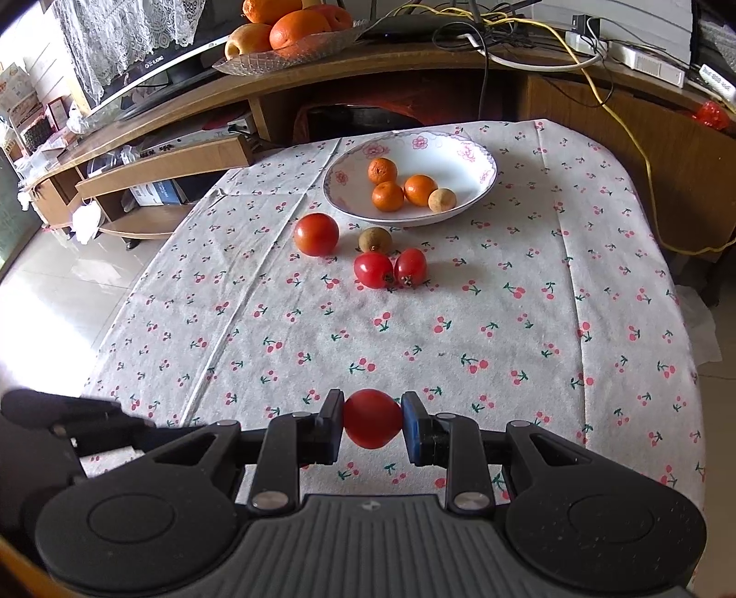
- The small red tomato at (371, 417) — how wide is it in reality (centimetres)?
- 2.5 centimetres.
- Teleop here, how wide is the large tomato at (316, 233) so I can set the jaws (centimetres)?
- 4.3 centimetres.
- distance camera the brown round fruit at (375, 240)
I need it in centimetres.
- 29.6 centimetres.
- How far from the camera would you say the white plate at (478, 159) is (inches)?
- 13.4 inches.
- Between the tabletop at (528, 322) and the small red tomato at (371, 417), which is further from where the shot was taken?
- The tabletop.
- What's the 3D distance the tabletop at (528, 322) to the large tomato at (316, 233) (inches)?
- 7.7 inches.
